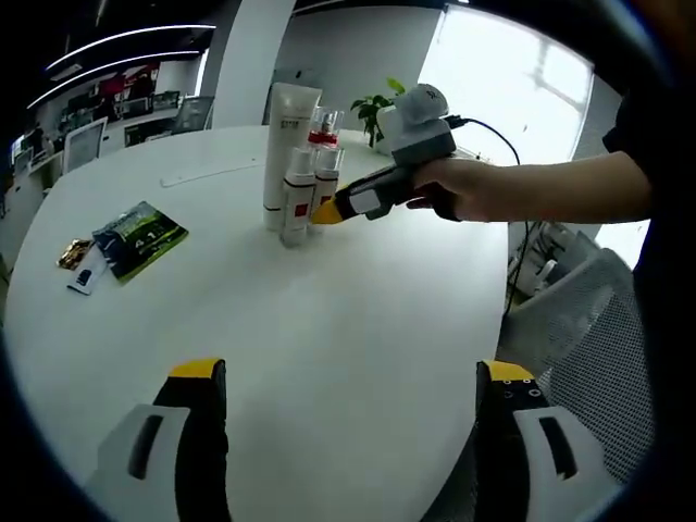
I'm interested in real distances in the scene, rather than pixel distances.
how far is it point (219, 308) to point (483, 351)
Use a full sentence. The segment joining point (219, 308) and point (483, 351) has a length of 28.1 cm.
Find the distance between point (219, 308) and the camera. Tell me briefly. The range from the camera to point (219, 308) is 18.0 cm.
checking depth order, point (483, 351) or point (337, 409) nearer the camera? Use a full sentence. From the camera's viewpoint, the closer of point (483, 351) and point (337, 409) is point (337, 409).
I'd like the distance from the camera to point (204, 357). Tell me briefly. The picture puts point (204, 357) at a depth of 14.2 cm.
Give me the depth of point (298, 253). Tell me briefly. The camera sees point (298, 253) at a depth of 26.8 cm.
